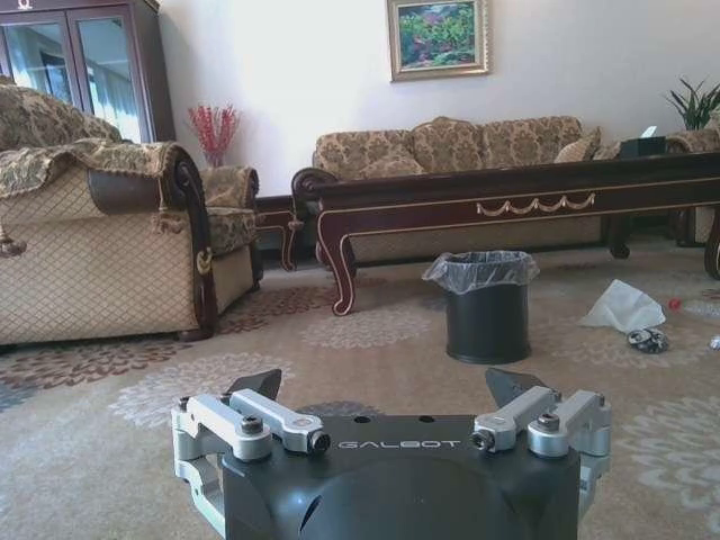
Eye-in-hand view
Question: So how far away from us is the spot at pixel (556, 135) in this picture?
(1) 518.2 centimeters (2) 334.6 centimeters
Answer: (2)

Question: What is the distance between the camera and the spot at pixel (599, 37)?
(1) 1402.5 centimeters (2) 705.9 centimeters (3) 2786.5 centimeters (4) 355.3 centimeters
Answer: (4)

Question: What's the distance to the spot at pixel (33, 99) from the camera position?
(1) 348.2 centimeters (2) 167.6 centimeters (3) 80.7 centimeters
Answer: (2)

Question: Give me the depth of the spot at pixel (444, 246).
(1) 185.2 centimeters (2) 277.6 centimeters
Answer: (2)

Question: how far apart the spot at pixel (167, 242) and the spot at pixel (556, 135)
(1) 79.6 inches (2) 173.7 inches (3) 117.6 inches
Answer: (3)

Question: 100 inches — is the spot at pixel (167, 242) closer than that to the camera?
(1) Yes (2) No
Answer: (1)

